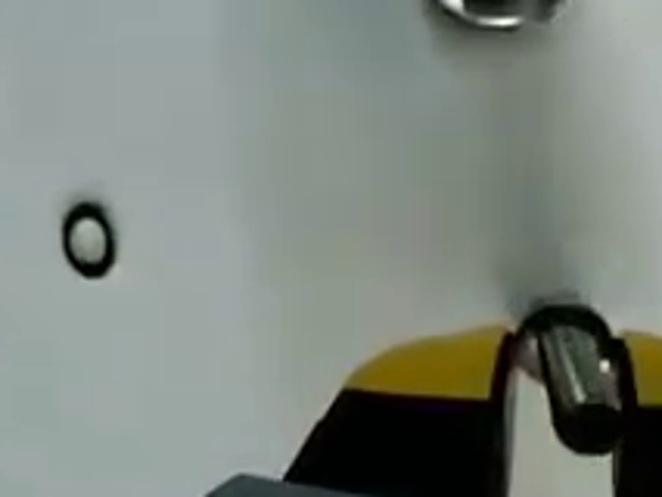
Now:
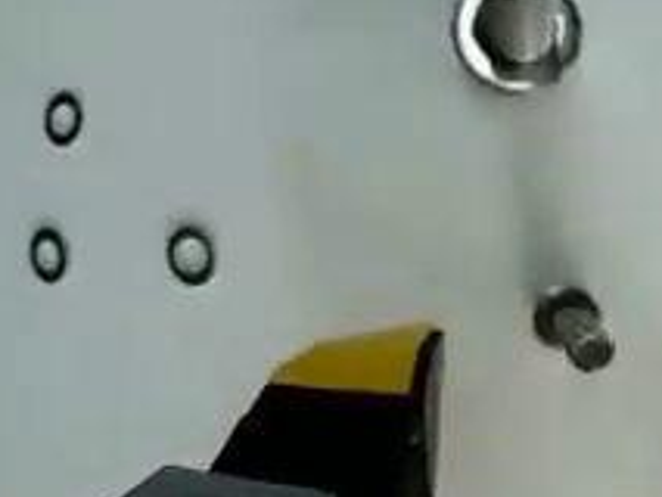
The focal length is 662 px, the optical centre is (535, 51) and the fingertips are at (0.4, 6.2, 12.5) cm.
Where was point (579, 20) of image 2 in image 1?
out of view
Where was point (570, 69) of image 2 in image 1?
[569, 1]
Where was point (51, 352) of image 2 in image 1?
out of view
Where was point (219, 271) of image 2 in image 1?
[120, 261]
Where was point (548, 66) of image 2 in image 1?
out of view
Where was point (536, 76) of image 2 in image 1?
[523, 8]
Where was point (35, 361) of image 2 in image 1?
out of view
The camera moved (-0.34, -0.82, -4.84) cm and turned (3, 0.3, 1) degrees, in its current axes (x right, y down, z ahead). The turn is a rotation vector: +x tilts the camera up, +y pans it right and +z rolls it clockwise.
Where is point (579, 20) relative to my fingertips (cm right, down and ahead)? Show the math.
Same point in image 1: out of view, so can't triangulate
Depth by eye: about 18.6 cm
Right of the camera = (x - centre x) * depth / focal length = (579 - 535) * 18.6 / 662 = 1.2 cm
Down from the camera = (y - centre y) * depth / focal length = (20 - 51) * 18.6 / 662 = -0.9 cm
Offset = (right, down, depth) - fingertips = (1.2, -0.9, 18.6) - (0.4, 6.2, 12.5) = (0.8, -7.1, 6.1) cm
If I closed now, would that point be between the fingertips? no
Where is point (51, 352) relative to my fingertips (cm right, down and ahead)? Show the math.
Same point in image 1: out of view, so can't triangulate
Depth by eye: about 16.2 cm
Right of the camera: about -16.4 cm
Down from the camera: about 10.2 cm
Offset = (right, down, depth) - fingertips = (-16.4, 10.2, 16.2) - (0.4, 6.2, 12.5) = (-16.8, 4.0, 3.7) cm
If I closed now, would that point be between the fingertips? no
